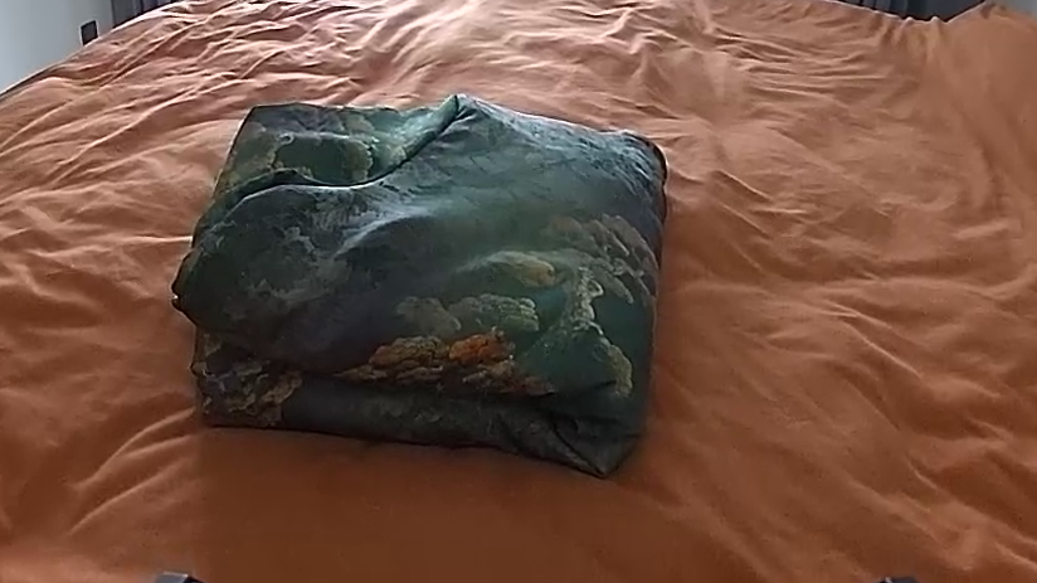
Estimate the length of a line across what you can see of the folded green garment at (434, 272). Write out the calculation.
Real size ≈ 27.0 cm
Opposite edges: (191, 240), (657, 302)
Size in pixels = √((657 − 191)² + (302 − 240)²) = 470 px
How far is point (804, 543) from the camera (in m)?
0.390
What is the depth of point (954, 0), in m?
2.182
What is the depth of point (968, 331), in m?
0.552
